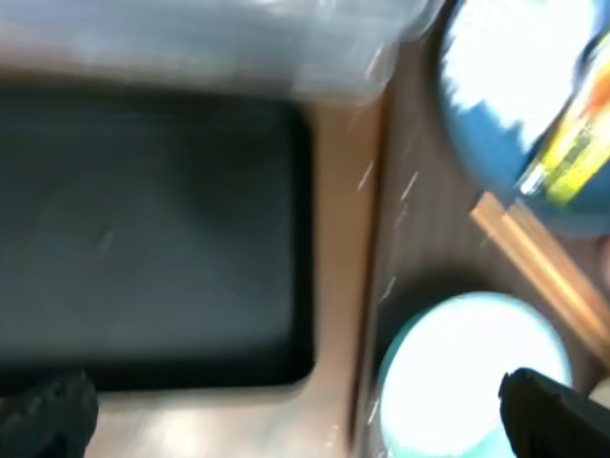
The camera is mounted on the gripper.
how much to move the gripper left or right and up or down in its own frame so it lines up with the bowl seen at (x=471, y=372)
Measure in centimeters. right by 12.9 centimeters, down by 15.4 centimeters
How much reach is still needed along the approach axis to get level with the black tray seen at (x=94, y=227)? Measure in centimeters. about 18.5 centimeters
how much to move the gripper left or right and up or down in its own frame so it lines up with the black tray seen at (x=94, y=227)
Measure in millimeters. left by 132 millimeters, down by 44 millimeters
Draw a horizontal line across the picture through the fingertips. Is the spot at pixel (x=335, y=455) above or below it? below
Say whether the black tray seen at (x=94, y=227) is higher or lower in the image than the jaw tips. higher
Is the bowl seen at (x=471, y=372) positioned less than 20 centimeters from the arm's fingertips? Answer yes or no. no
